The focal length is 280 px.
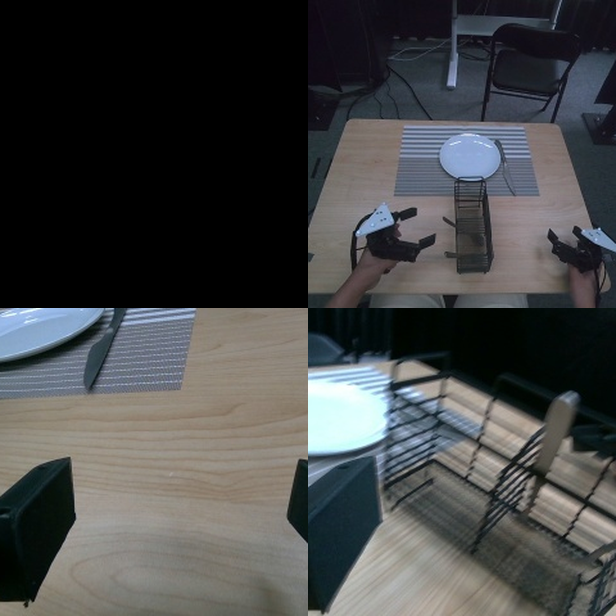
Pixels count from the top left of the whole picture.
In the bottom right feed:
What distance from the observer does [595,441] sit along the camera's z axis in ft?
1.203

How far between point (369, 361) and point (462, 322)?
115.4 centimetres

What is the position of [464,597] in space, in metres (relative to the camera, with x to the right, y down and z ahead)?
(0.002, 0.109, 0.225)

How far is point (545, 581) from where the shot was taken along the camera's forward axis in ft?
0.828

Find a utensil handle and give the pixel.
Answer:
(556, 428)

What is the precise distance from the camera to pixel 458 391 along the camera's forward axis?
605 millimetres

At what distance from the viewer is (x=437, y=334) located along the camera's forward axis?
4.725 feet

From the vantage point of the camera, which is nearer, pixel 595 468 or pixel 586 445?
pixel 586 445

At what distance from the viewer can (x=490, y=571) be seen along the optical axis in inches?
9.83

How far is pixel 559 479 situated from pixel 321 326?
6.872 feet

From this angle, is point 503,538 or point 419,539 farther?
point 503,538

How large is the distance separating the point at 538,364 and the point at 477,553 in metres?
1.173

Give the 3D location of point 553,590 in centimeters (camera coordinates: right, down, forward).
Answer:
(8.3, 11.6, 24.6)

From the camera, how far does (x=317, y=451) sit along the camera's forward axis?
311mm

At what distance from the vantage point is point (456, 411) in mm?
513

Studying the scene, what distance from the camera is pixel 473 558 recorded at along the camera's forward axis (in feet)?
0.844

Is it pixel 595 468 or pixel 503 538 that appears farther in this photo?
pixel 595 468
